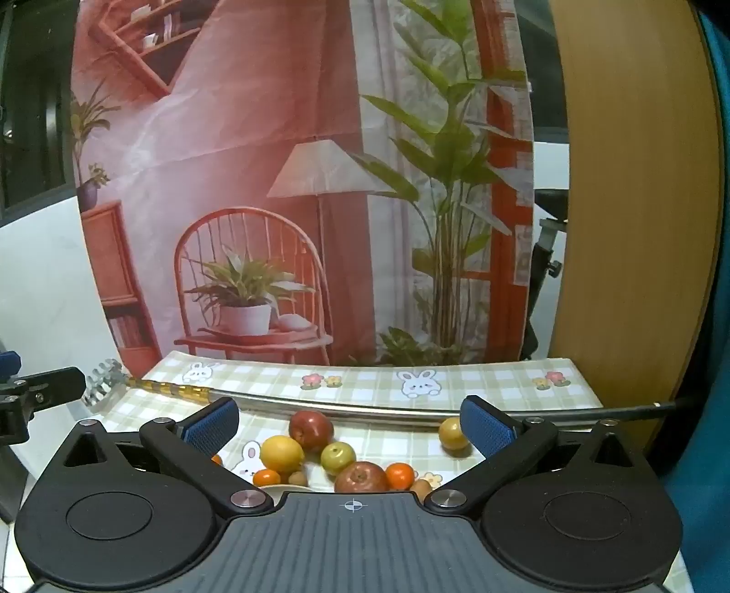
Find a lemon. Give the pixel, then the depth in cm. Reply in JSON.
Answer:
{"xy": [281, 453], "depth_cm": 41.7}

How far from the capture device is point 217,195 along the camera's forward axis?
72.5 centimetres

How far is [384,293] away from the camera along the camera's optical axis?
0.805m

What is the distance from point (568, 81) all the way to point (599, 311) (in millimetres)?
429

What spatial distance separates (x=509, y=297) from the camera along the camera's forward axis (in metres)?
0.771

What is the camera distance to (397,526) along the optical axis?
0.170ft

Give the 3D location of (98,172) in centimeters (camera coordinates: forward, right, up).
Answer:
(69.6, -71.0, 41.2)

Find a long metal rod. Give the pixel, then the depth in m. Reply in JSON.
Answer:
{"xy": [365, 410], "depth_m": 0.511}

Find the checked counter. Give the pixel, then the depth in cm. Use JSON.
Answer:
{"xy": [502, 383], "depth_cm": 57.5}

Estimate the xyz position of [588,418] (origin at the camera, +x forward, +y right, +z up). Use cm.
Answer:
(42.6, 37.1, -15.4)

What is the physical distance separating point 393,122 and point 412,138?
0.052 m

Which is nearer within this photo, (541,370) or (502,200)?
(541,370)

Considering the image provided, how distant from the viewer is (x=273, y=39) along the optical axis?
0.556m

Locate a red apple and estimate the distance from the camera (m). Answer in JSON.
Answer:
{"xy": [311, 429], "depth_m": 0.450}

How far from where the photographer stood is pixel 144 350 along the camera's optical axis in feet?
3.028

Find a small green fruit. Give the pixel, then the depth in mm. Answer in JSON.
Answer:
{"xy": [337, 458], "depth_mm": 415}

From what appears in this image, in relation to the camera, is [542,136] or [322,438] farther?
[542,136]

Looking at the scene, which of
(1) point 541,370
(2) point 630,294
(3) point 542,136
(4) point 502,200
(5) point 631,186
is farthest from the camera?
(3) point 542,136

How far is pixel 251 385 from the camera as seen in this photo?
0.636 meters

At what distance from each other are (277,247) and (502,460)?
76.3 centimetres

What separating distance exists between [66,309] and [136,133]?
2.971 ft

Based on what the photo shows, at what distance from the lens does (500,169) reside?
0.652m
